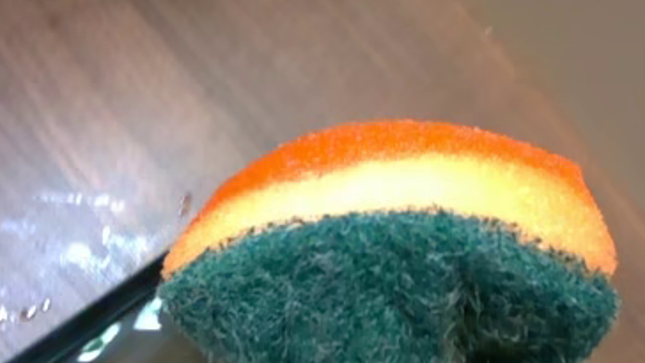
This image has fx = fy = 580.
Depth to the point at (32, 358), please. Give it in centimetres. 33.2 cm.
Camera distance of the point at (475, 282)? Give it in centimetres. 6.0 cm.
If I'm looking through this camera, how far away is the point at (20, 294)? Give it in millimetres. 349 mm.
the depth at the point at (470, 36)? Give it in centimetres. 54.1 cm.
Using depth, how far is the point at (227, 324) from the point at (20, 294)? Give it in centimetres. 32.5 cm.
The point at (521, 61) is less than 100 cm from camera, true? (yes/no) Yes.
